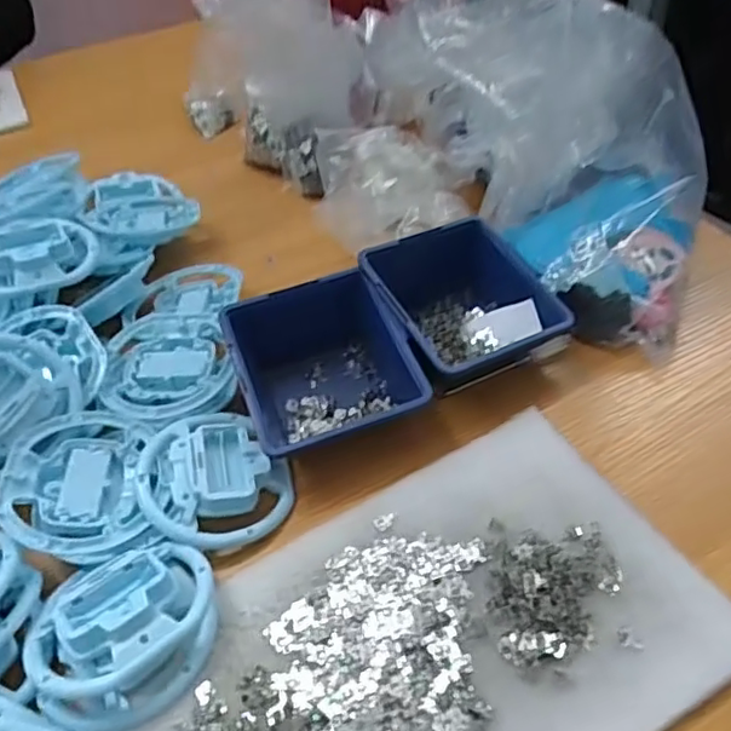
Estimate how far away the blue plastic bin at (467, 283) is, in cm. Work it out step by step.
Endpoints: (427, 230), (510, 367)
Actual size ≈ 12.8 cm
Apparent size = √((510 - 427)² + (367 - 230)²) = 160 px
Focal length ≈ 710 px
Distance = focal length · actual size / apparent size = 710 · 12.8 / 160 = 56.8 cm
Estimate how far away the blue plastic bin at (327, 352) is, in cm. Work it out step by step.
Endpoints: (240, 387), (402, 333)
Actual size ≈ 12.9 cm
Apparent size = √((402 - 240)² + (387 - 333)²) = 171 px
Distance = focal length · actual size / apparent size = 710 · 12.9 / 171 = 53.6 cm
